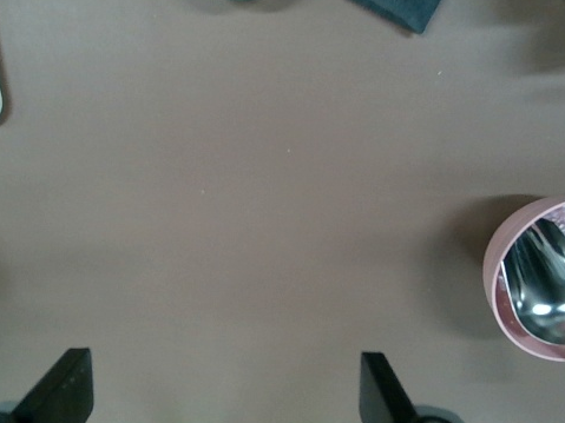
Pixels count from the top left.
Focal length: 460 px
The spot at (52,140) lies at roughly 21.4 in from the camera.
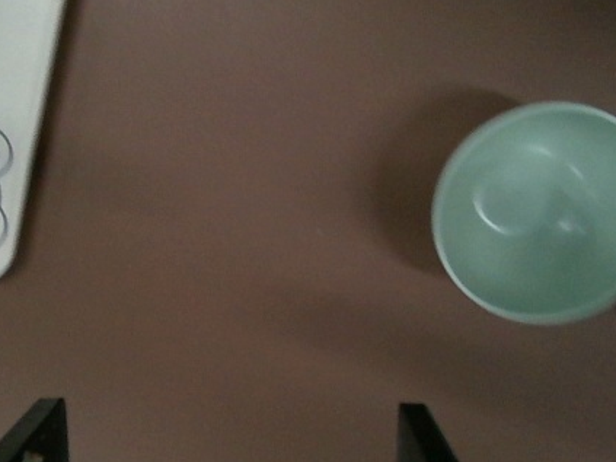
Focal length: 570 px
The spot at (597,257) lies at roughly 13.3 in from the camera.
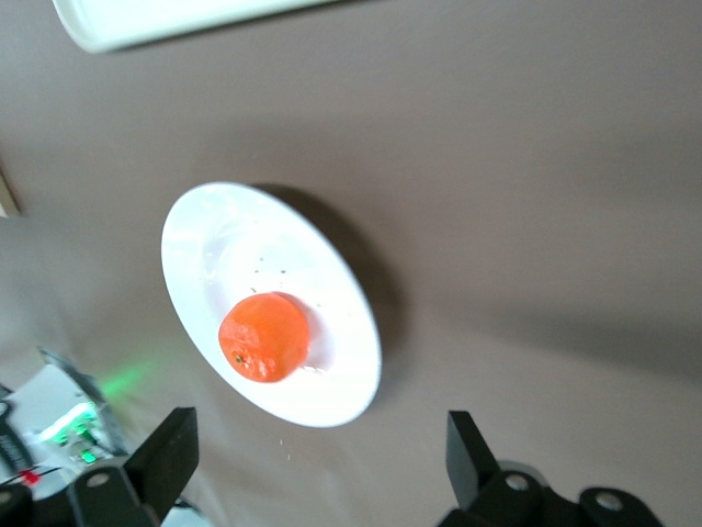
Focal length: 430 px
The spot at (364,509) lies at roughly 17.5 in from the camera.
